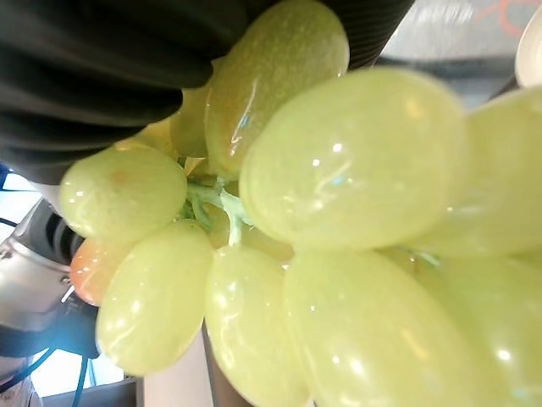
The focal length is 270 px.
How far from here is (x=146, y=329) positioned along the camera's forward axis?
75 millimetres

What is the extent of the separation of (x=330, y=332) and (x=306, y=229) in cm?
2.3

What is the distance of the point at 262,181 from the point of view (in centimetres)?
6.6

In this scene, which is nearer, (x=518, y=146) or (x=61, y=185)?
(x=518, y=146)

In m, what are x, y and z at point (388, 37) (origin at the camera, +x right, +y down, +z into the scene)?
(0.036, -0.050, 0.075)

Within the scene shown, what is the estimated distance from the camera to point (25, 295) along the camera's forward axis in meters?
0.18

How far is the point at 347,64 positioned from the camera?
0.217 feet

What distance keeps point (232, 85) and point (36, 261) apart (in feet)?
0.60

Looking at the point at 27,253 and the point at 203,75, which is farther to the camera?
the point at 27,253

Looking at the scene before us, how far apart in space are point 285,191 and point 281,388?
50 millimetres

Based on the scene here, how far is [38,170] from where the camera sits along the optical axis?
0.07 metres

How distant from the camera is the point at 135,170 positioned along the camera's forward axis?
0.07 meters

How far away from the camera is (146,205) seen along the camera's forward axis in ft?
0.24

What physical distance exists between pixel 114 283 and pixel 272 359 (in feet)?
0.16

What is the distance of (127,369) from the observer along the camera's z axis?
0.08 m

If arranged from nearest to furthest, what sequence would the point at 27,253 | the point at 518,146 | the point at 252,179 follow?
the point at 518,146 → the point at 252,179 → the point at 27,253

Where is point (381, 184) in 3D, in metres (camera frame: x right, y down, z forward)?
(0.024, -0.006, 0.053)
